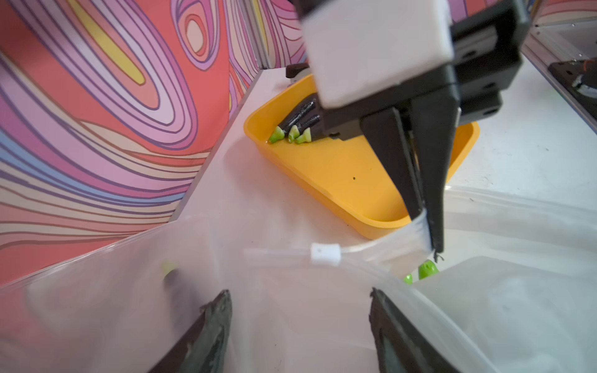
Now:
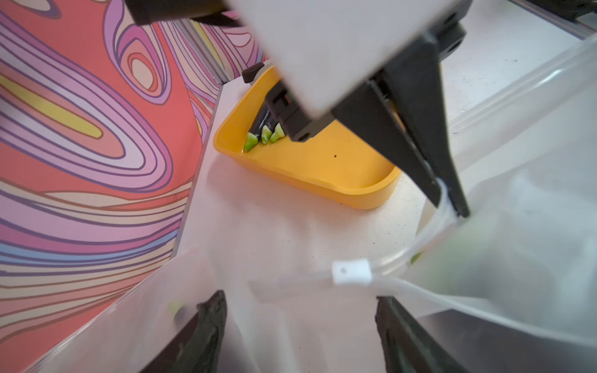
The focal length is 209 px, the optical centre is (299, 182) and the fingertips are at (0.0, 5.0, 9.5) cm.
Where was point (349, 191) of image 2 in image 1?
[357, 214]
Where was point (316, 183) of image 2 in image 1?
[327, 195]
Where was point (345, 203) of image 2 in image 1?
[352, 226]
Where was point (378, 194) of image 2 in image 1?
[385, 230]
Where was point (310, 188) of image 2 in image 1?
[323, 200]
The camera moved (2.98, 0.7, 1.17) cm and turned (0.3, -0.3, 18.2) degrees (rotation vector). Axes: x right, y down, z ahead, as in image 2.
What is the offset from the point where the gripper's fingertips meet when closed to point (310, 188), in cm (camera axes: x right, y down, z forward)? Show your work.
Same point in image 1: (323, 200)
Lens distortion: small
Without the rotation = (323, 200) rotated by (-0.3, 0.3, -18.2) degrees = (329, 193)
Shift in x = 329 - 310 = 19 px
Pixels from centre = 329 - 299 = 30 px
Depth = (focal length · move right - pixels from centre · move ahead) / shift = (209 · 2.98 - 30 · 1.17) / 19 = (622.82 - 35.1) / 19 = 587.72 / 19 = 30.9 cm
Right of the camera = (x - centre x) · depth / focal length = (310 - 299) · 30.9 / 209 = 1.6 cm
Down from the camera = (y - centre y) · depth / focal length = (188 - 182) · 30.9 / 209 = 0.9 cm
From the fingertips = (right, down, depth) - fingertips = (1.6, 0.9, 30.9) - (0.0, 5.0, 9.5) = (1.6, -4.1, 21.4) cm
Between the fingers? no
